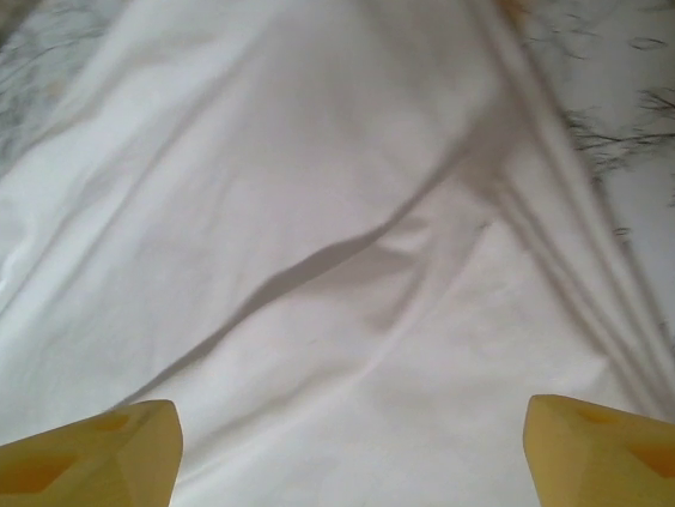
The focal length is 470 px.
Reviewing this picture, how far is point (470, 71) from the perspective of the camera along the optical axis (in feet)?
0.544

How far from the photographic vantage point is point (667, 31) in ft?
0.451

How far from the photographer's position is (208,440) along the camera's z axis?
229 mm

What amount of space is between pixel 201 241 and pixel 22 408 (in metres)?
0.189

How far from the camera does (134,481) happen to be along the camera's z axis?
3.05 inches

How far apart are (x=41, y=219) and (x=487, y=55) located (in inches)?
10.81

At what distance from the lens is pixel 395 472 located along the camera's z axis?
0.184m

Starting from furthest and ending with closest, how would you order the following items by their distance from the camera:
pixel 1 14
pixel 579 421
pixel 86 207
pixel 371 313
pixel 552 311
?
pixel 1 14
pixel 86 207
pixel 371 313
pixel 552 311
pixel 579 421

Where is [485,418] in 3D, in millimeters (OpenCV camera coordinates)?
(53, 59, 167)

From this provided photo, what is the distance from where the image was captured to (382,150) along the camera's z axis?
183 mm

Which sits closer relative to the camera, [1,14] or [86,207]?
[86,207]

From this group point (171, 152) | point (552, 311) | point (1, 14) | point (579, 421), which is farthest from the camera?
point (1, 14)

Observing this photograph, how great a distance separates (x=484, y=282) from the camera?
166 mm

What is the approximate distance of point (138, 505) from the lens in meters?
0.078

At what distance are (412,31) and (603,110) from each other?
0.075 meters

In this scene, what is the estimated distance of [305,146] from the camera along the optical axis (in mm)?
199

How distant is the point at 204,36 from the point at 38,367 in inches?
8.89

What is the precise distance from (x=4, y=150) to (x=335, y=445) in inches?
11.36

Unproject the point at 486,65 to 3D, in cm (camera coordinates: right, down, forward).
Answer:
(5.3, -6.7, 16.3)

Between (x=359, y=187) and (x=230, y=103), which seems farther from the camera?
(x=230, y=103)

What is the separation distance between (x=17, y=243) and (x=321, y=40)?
0.797 feet

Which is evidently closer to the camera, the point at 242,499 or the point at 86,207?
the point at 242,499

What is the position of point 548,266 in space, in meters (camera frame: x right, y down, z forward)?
(0.071, 0.004, 0.156)
